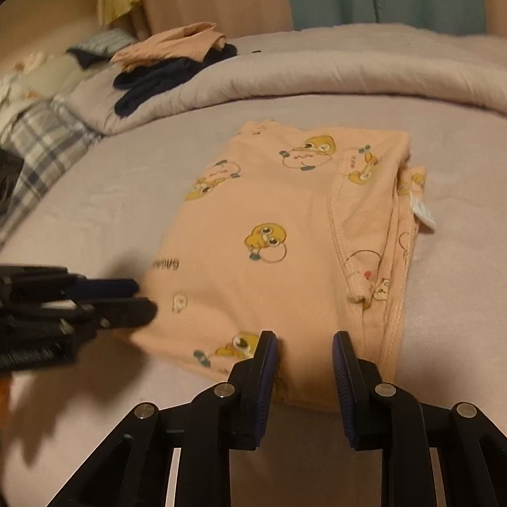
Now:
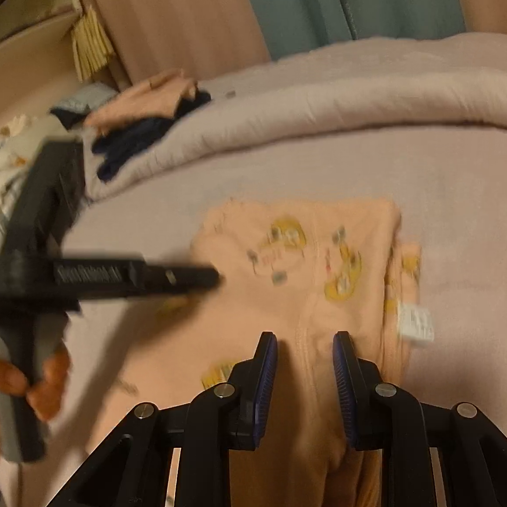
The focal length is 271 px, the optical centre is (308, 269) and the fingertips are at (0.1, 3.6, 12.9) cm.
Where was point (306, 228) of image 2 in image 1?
[337, 141]
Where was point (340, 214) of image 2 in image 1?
[367, 136]
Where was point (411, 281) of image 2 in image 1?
[419, 188]
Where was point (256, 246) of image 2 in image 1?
[289, 149]
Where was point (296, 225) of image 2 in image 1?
[328, 139]
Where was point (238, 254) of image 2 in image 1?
[271, 153]
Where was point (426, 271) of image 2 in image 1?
[429, 187]
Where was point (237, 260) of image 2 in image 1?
[269, 157]
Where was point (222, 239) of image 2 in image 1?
[259, 142]
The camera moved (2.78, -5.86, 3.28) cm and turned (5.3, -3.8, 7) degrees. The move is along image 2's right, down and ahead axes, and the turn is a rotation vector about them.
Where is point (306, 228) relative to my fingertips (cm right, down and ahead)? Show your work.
In image 1: (337, 141)
Lens distortion: too large to triangulate
Estimated depth ≈ 16.3 cm
Right of the camera = (x − centre x) × depth / focal length = (306 − 308) × 16.3 / 271 = -0.1 cm
Down from the camera = (y − centre y) × depth / focal length = (228 − 269) × 16.3 / 271 = -2.5 cm
Offset = (right, down, depth) − fingertips = (-0.1, -2.5, 16.3) − (0.1, 3.6, 12.9) = (-0.2, -6.1, 3.4) cm
Is that point where the fingertips would close? no
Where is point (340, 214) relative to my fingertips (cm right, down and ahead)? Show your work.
In image 1: (367, 136)
Lens distortion: too large to triangulate
Estimated depth ≈ 16.1 cm
Right of the camera = (x − centre x) × depth / focal length = (340 − 308) × 16.1 / 271 = 1.9 cm
Down from the camera = (y − centre y) × depth / focal length = (214 − 269) × 16.1 / 271 = -3.3 cm
Offset = (right, down, depth) − fingertips = (1.9, -3.3, 16.1) − (0.1, 3.6, 12.9) = (1.8, -6.9, 3.2) cm
Is that point where the fingertips would close? no
